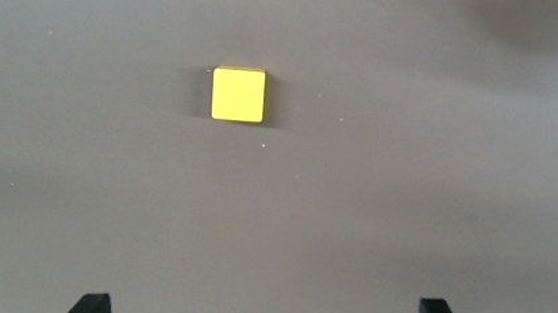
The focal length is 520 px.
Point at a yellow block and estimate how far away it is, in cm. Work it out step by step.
Pixel: (239, 88)
Edge pixels: (236, 121), (240, 67)
Apparent size = √((240 − 236)² + (121 − 67)²) = 54 px
Real size ≈ 5.3 cm
Depth = focal length × real size / apparent size = 520 × 5.3 / 54 = 51.0 cm
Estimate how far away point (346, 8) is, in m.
0.552
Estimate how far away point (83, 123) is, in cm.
55.8
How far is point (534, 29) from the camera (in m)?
0.564
